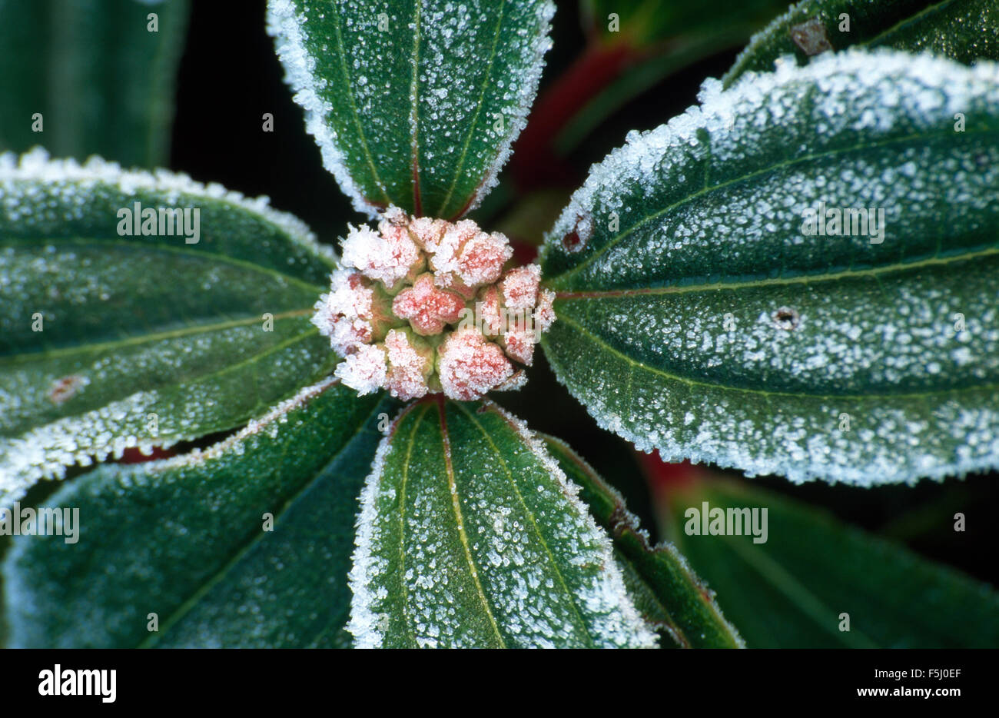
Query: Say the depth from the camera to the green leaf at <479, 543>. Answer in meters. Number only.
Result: 0.135
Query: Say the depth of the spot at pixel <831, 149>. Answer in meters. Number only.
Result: 0.116
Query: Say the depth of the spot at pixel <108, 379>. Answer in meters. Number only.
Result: 0.145
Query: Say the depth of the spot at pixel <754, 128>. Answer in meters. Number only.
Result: 0.120
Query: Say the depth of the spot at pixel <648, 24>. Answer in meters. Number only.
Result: 0.189
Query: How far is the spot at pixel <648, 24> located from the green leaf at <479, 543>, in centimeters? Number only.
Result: 10.7
